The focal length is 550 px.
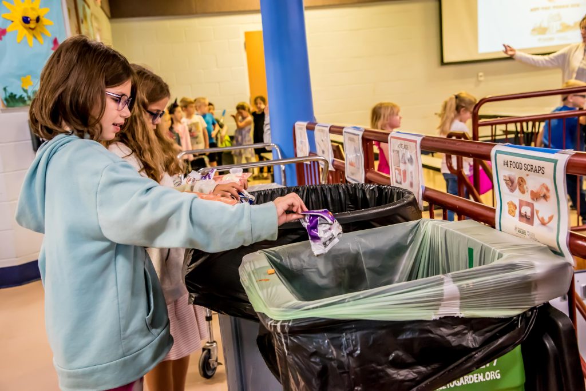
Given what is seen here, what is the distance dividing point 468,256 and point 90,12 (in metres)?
5.87

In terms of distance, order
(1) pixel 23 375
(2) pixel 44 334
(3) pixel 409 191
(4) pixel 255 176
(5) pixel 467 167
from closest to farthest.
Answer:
(3) pixel 409 191, (1) pixel 23 375, (2) pixel 44 334, (5) pixel 467 167, (4) pixel 255 176

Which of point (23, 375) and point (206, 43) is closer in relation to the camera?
point (23, 375)

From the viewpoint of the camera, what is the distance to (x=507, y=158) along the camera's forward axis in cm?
121

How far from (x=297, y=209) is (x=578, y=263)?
2024mm

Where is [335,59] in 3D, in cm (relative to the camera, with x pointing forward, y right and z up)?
(925, 71, 232)

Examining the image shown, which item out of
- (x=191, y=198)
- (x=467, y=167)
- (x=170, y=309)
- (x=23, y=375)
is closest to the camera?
(x=191, y=198)

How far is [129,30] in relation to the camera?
8703 mm

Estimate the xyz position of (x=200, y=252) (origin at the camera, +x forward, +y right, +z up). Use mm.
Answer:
(1387, -235, -145)

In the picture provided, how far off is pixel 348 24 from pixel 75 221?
8629 millimetres

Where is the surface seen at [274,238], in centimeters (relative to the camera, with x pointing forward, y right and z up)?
(119, -4, -9)

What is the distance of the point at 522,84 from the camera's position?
9750 mm

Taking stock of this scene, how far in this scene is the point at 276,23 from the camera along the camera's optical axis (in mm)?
3604

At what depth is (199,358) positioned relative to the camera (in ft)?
9.33

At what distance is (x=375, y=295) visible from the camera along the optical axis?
914 millimetres

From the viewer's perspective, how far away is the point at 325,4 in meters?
9.01

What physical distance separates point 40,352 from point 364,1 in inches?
304

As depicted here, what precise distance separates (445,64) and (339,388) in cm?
930

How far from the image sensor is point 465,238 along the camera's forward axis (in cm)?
118

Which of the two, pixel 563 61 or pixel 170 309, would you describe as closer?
pixel 170 309

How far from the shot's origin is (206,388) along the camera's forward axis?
98.5 inches

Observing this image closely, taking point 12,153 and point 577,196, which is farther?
point 12,153

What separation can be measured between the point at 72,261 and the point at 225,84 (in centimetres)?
813
